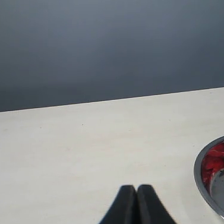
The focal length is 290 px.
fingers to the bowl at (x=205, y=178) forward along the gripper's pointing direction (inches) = 10.4
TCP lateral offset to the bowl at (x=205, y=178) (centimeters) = right 10.2
